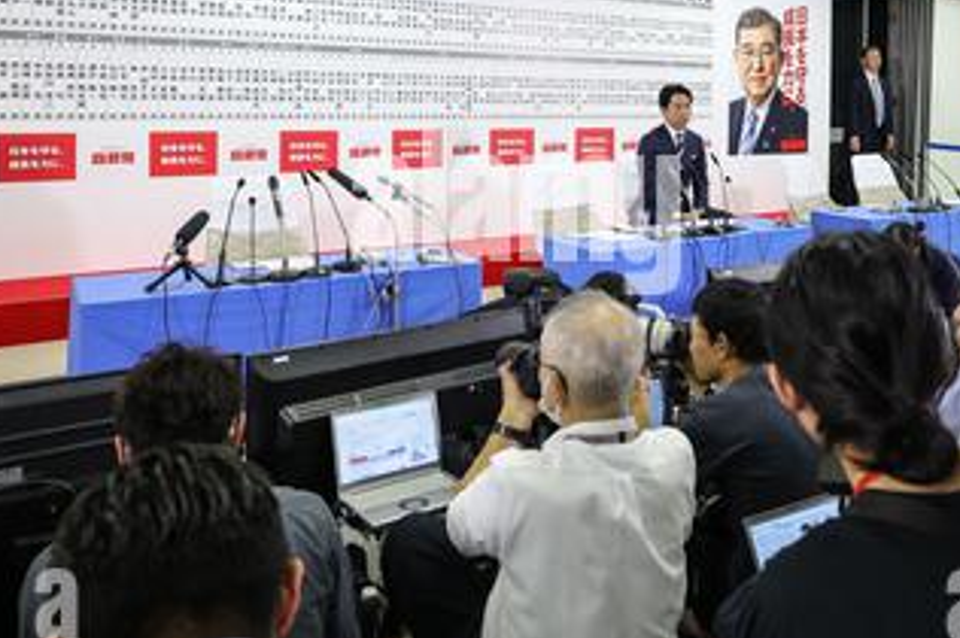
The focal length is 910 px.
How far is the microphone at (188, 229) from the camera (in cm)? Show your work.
Edge pixels: (205, 209), (174, 252)
True size across the line of sight ≈ 21.4 cm
Size in pixels = √((205 − 174)² + (252 − 209)²) = 53 px
Depth = focal length × true size / size in pixels = 910 × 21.4 / 53 = 367.4 cm
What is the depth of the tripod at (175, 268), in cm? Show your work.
Edge pixels: (144, 289), (215, 284)
True size across the line of sight ≈ 29.4 cm
Size in pixels = √((215 − 144)² + (289 − 284)²) = 71 px
Depth = focal length × true size / size in pixels = 910 × 29.4 / 71 = 376.8 cm
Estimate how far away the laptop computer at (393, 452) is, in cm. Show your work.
Edge pixels: (351, 409), (380, 530)
True size across the line of sight ≈ 25.5 cm
Size in pixels = √((380 − 351)² + (530 − 409)²) = 124 px
Depth = focal length × true size / size in pixels = 910 × 25.5 / 124 = 187.1 cm
